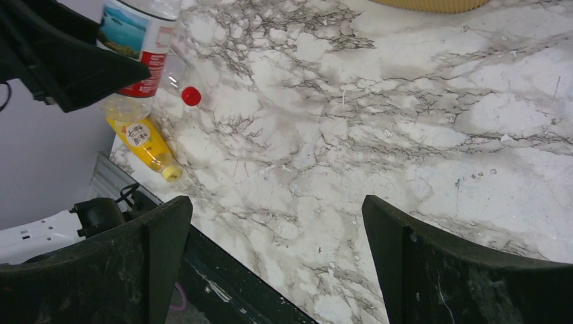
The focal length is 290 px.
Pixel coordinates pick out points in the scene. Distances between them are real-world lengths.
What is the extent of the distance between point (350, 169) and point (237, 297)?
0.286 m

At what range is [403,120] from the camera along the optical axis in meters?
0.363

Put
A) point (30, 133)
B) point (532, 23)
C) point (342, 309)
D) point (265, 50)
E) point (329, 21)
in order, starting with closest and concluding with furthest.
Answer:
point (532, 23), point (342, 309), point (329, 21), point (265, 50), point (30, 133)

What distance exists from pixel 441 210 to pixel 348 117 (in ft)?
0.537

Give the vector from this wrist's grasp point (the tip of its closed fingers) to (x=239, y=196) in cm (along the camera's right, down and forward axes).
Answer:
(-7.6, 3.6, 34.4)

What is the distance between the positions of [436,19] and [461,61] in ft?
0.203

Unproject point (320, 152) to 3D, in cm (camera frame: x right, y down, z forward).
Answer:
(4.6, -1.6, 42.0)

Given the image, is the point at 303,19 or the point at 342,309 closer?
the point at 342,309

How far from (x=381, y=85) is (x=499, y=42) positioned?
0.427 feet

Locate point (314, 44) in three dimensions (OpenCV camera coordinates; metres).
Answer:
(0.039, -0.179, 0.437)

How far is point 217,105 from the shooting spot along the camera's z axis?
533 mm

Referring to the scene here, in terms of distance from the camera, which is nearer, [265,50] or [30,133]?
[265,50]

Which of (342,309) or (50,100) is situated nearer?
(50,100)

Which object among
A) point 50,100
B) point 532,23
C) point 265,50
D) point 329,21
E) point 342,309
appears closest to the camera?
point 50,100

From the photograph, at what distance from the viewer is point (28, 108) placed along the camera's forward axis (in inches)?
23.40

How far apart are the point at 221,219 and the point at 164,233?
0.407m

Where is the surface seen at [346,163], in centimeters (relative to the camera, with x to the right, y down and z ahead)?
(7.8, -0.1, 39.8)

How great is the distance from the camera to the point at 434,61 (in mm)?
349

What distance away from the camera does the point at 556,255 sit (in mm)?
281

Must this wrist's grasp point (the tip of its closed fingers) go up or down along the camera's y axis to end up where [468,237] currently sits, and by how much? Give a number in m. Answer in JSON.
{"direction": "down", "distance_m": 0.063}

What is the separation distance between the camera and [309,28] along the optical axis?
0.442 meters

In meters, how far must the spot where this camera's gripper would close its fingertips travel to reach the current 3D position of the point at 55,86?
0.240

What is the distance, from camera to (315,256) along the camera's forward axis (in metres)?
0.414

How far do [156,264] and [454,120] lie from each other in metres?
0.340

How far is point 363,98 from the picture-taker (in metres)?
0.392

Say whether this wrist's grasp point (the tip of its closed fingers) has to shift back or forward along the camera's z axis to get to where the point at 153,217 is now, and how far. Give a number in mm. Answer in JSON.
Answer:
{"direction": "back", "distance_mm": 40}

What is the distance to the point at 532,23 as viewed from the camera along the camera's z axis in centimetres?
30.2
